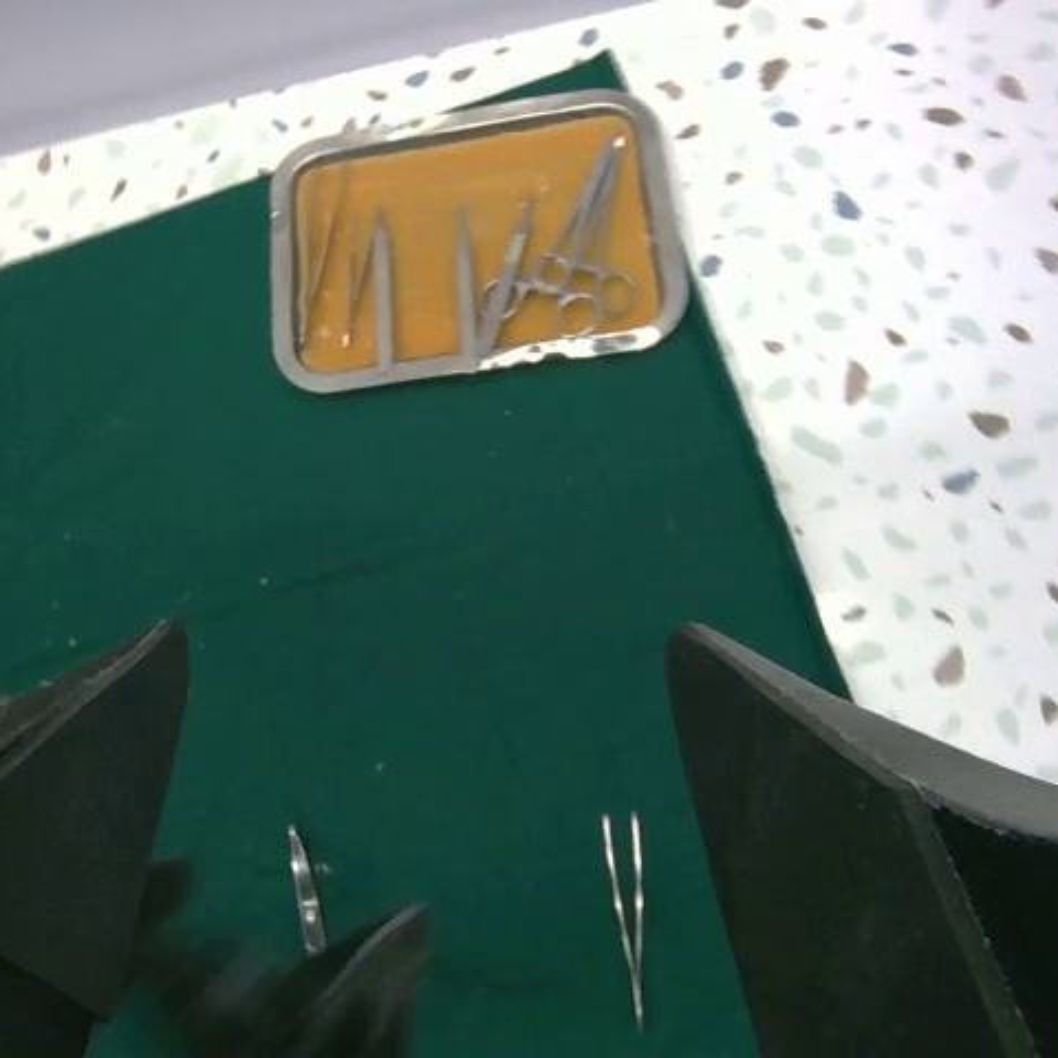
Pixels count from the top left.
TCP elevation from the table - 34.5 cm
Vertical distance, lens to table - 49.1 cm
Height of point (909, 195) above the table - 0.0 cm
